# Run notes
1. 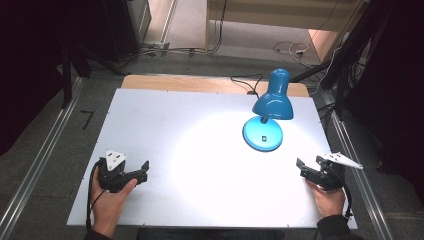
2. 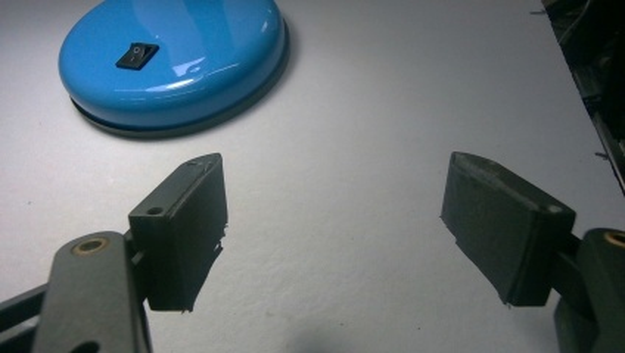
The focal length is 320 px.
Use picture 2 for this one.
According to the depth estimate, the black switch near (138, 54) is 17.6 centimetres from the camera.
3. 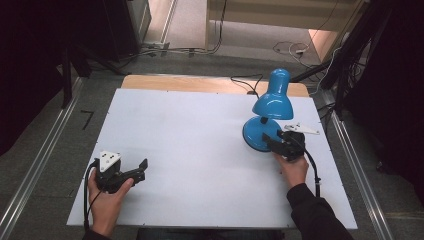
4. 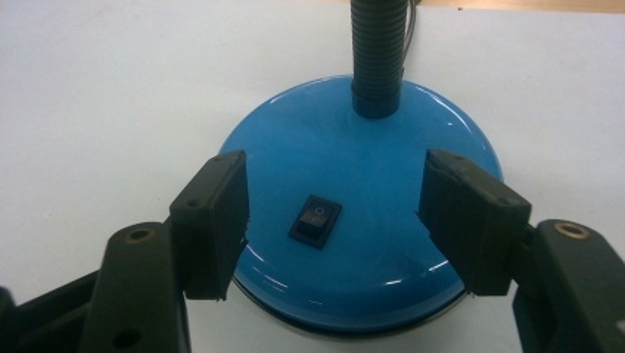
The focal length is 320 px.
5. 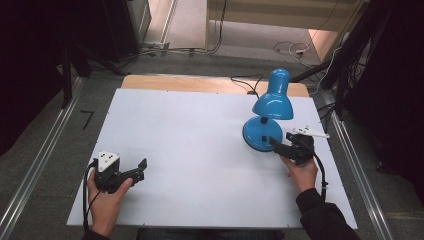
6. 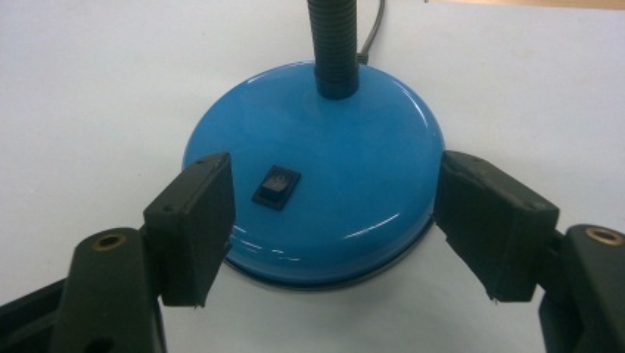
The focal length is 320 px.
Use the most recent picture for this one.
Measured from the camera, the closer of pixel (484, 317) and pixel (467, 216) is pixel (467, 216).
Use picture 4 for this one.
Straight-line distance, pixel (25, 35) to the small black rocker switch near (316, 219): 38.6 centimetres.
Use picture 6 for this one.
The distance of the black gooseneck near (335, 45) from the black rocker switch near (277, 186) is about 7.4 centimetres.
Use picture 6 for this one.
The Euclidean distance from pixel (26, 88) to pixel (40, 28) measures 10.4 centimetres.
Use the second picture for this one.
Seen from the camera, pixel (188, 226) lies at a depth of 7.3 centimetres.
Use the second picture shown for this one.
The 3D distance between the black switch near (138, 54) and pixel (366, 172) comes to 14.1 centimetres.
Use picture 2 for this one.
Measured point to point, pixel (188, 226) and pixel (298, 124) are 11.2 centimetres apart.
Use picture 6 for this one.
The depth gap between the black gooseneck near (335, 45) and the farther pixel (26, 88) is 10.5 centimetres.
